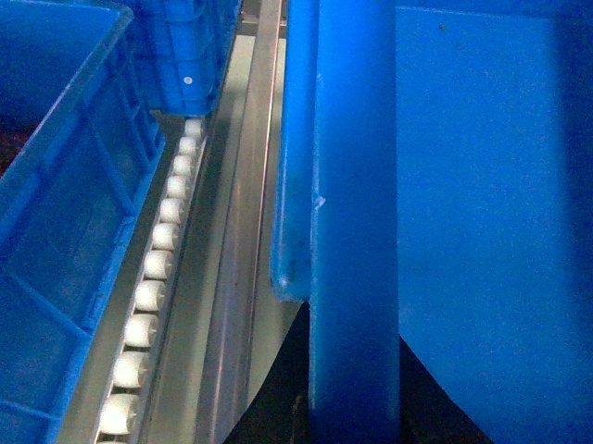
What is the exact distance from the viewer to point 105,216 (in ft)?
1.133

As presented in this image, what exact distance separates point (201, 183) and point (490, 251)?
1.145 ft

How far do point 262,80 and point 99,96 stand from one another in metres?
0.283

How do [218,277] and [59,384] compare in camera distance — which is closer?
[59,384]

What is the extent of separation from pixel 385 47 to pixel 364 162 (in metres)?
0.025

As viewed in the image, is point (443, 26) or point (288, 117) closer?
point (288, 117)

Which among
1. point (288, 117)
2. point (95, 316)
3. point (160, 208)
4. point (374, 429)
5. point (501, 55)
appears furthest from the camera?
point (160, 208)

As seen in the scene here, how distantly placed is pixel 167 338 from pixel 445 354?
0.277m

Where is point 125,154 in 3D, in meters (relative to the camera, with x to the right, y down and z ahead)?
(-0.180, -0.077, 0.374)

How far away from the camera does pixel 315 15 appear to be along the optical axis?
75 mm

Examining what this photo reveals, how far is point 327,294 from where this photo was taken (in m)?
0.065

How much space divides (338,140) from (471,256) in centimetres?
19.6

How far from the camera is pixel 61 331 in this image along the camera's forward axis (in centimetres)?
29.0

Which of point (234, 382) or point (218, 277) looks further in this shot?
point (218, 277)

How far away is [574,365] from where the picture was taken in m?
0.221

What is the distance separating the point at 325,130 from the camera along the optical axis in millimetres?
69

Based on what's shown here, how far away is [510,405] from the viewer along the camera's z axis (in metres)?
0.213

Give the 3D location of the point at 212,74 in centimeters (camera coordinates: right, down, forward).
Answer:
(-12.0, -20.5, 48.9)

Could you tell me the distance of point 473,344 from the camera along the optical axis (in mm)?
221

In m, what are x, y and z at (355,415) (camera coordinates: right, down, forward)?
(0.008, 0.031, 0.062)

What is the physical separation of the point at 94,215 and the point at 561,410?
370 mm

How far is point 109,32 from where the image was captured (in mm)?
333

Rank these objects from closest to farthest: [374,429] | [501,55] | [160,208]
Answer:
1. [374,429]
2. [501,55]
3. [160,208]
